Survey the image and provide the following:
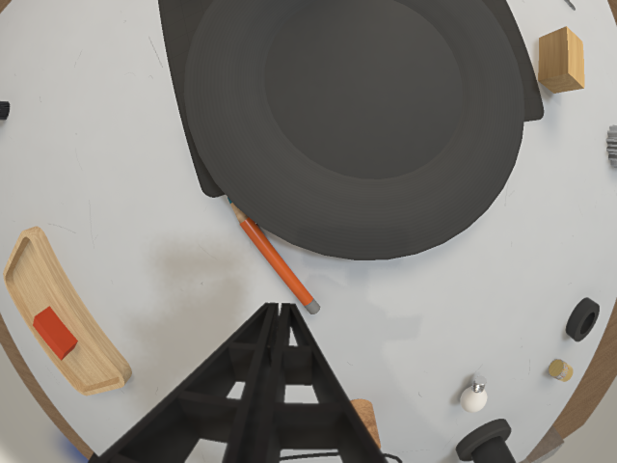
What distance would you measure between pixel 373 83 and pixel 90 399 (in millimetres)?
533

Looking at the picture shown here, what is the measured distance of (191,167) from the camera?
0.17 m

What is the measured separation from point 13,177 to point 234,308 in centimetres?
31.7

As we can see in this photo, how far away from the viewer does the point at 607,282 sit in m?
0.19

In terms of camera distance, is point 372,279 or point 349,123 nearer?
point 349,123

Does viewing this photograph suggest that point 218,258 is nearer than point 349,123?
No

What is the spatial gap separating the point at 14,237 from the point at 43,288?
83 mm

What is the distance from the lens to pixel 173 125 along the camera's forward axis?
0.16m

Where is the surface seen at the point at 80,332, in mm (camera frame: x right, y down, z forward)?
(-263, 116, 214)

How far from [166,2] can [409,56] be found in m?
0.19

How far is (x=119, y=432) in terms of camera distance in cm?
27.8

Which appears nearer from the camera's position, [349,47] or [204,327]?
[349,47]

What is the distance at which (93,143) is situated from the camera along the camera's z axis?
0.17 metres

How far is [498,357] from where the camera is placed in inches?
8.43

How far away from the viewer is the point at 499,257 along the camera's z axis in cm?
18.5

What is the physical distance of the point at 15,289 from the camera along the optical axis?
0.669ft

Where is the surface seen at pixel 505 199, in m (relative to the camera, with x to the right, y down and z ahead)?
(0.157, -0.026, 0.172)
